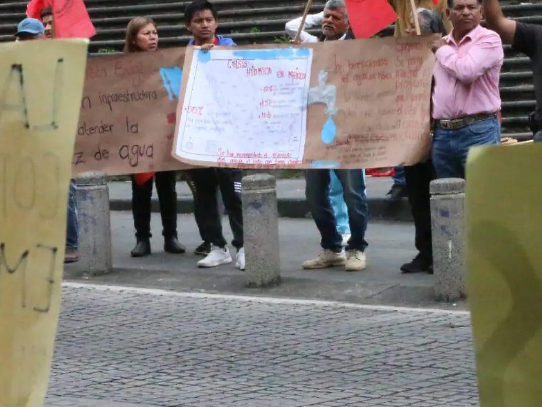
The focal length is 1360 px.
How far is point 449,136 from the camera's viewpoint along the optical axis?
337 inches

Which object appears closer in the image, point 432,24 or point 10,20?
point 432,24

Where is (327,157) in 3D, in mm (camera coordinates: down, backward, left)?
(-310, -9182, -380)

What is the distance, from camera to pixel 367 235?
1123 centimetres

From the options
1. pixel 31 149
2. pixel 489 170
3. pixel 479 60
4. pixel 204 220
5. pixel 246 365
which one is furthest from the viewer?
pixel 204 220

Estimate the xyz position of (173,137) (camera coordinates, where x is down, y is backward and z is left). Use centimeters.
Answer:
(-47, -974, 70)

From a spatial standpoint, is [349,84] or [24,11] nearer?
[349,84]

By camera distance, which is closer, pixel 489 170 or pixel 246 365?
pixel 489 170

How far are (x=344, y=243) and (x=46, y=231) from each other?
26.5 ft

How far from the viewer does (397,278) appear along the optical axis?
354 inches

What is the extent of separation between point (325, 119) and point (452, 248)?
5.53ft

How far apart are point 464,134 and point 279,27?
394 inches

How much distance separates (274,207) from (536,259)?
744cm

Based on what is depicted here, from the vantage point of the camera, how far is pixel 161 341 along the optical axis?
7299 mm

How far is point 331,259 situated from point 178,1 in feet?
37.0

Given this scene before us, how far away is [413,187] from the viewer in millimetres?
9210

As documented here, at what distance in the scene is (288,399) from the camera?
5.88 meters

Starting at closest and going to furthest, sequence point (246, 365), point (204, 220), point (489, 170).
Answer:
point (489, 170), point (246, 365), point (204, 220)

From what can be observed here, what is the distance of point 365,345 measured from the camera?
6926 mm

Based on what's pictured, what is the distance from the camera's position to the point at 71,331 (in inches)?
304

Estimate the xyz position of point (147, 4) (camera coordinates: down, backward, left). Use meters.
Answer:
(-2.97, -20.33, 1.85)

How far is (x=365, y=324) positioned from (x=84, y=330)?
63.2 inches

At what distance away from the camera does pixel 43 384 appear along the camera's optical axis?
6.16 feet
